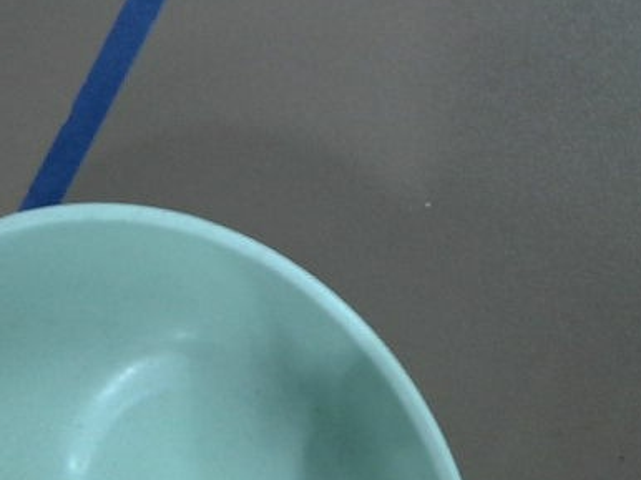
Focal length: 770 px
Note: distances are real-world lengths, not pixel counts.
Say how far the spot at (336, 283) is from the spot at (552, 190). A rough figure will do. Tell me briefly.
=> Roughly 5 centimetres.
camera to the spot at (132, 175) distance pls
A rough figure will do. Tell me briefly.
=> 20 centimetres.
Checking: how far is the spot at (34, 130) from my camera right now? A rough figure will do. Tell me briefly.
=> About 20 centimetres from the camera.
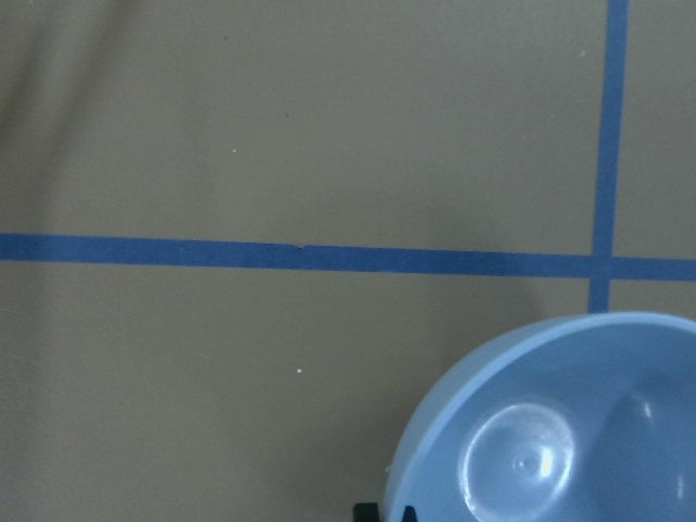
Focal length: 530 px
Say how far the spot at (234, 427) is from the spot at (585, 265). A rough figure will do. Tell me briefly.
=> Roughly 16 centimetres.
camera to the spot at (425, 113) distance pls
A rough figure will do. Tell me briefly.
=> 22 centimetres.
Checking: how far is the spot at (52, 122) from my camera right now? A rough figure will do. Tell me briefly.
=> About 19 centimetres from the camera.
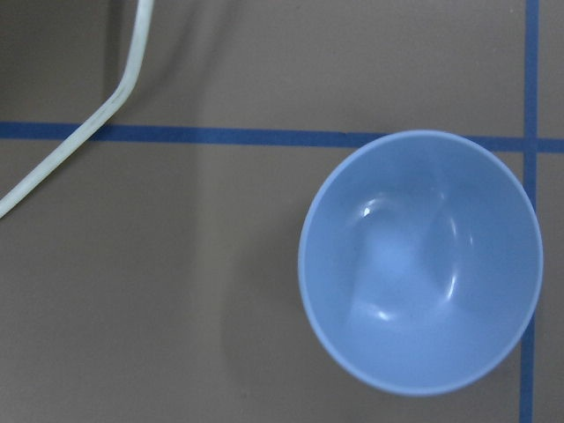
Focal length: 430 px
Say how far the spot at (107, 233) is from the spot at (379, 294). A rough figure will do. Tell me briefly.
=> Roughly 17 centimetres.
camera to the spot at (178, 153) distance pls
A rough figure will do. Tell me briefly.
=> 26 centimetres.
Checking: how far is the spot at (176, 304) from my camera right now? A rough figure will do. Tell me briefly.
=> About 26 centimetres from the camera.
